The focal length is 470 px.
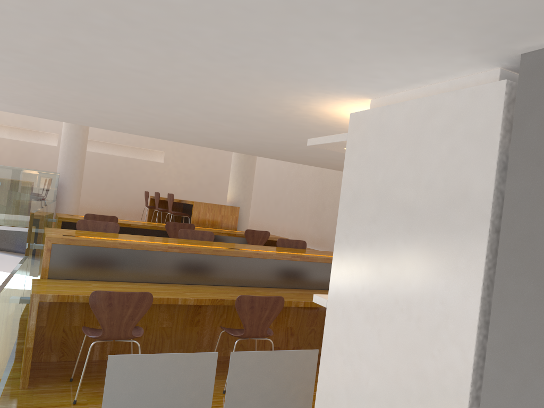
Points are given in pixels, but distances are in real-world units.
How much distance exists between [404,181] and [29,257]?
3.43 meters

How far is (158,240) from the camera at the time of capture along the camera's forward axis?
13.9ft

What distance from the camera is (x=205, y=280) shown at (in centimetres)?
404

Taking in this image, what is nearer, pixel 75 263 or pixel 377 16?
pixel 377 16

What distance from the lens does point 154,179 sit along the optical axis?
10.6m

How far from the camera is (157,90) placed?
3.45 feet

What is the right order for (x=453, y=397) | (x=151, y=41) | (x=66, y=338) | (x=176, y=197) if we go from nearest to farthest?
(x=453, y=397), (x=151, y=41), (x=66, y=338), (x=176, y=197)

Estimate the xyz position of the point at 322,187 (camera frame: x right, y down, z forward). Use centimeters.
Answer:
(94, -30, 873)

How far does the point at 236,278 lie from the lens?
4.17 meters

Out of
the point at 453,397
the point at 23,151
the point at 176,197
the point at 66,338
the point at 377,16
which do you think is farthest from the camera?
the point at 176,197

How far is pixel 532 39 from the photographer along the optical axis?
55 centimetres

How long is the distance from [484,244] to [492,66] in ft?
0.81

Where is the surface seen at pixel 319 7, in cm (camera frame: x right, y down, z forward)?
(5, -22, 53)

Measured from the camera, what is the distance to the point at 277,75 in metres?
0.82

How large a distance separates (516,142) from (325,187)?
8.07 m

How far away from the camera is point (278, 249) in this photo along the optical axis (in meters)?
4.80

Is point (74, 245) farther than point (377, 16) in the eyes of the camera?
Yes

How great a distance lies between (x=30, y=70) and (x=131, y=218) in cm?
973

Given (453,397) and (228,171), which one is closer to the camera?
(453,397)

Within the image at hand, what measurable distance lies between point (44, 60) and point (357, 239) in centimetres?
69

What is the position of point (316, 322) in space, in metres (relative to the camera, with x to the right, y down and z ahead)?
(0.42, 1.13, 4.50)

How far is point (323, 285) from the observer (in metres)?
4.58

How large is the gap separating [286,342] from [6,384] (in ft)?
7.48
